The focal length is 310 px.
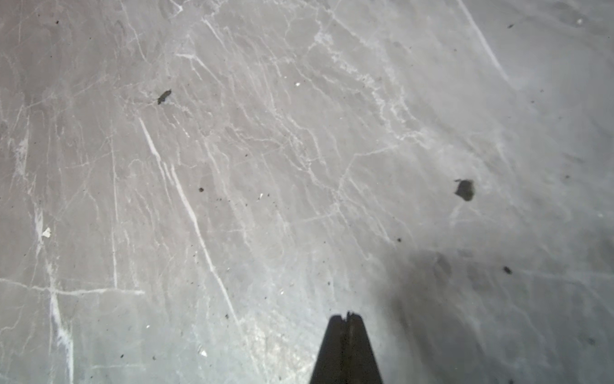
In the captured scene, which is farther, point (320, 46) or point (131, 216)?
point (131, 216)

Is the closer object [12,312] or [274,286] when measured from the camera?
[274,286]

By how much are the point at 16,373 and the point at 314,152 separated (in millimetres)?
215

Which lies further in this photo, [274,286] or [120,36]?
[120,36]

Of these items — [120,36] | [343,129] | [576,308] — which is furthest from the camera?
[120,36]

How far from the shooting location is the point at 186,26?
0.182 meters

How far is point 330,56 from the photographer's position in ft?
0.454

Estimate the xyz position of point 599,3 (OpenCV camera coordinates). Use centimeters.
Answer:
(10.5, -6.3, 9.2)

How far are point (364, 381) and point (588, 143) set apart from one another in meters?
0.100

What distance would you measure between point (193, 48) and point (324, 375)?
17.0cm

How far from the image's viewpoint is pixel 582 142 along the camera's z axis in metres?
0.093

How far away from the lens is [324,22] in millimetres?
142

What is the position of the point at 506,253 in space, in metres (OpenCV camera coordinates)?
(0.069, 0.020, 0.101)

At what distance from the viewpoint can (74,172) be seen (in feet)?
0.691

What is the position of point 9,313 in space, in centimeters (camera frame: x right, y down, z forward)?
(-17.9, 6.7, 22.1)

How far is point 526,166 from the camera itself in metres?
0.100

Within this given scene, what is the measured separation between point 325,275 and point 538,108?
10.1 centimetres

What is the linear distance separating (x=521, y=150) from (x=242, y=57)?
13.7 cm

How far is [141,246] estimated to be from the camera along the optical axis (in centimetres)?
17.8

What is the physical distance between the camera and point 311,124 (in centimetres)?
14.0

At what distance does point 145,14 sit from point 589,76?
23.9 cm

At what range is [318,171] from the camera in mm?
136

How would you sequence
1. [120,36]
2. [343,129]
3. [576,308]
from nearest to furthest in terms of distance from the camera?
1. [576,308]
2. [343,129]
3. [120,36]
